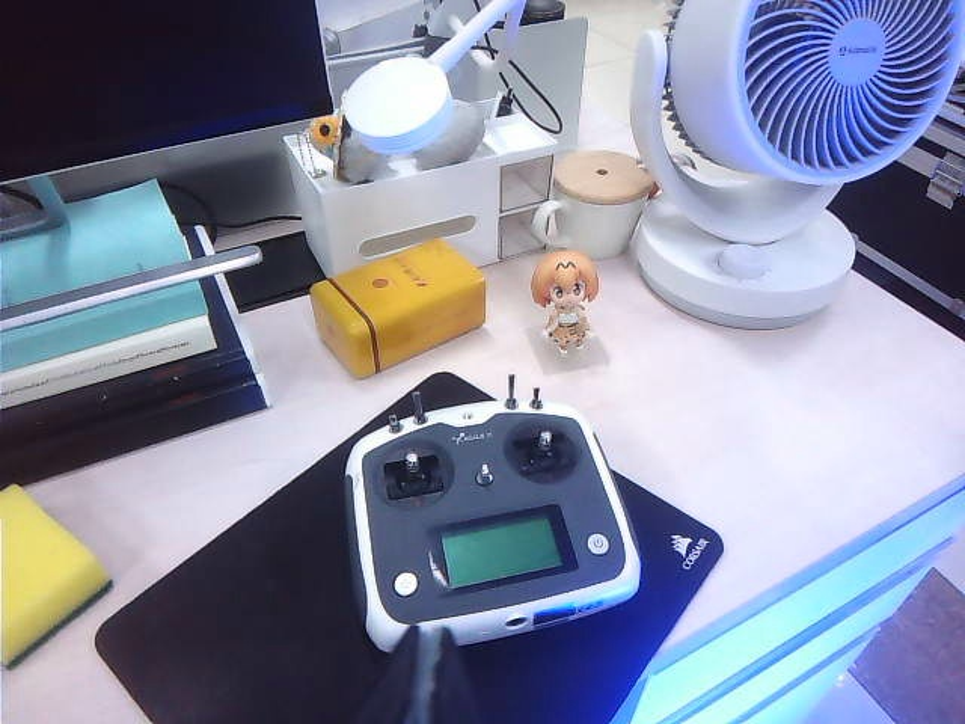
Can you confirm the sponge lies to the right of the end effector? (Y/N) N
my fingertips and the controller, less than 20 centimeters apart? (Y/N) N
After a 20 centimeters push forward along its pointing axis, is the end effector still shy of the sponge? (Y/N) Y
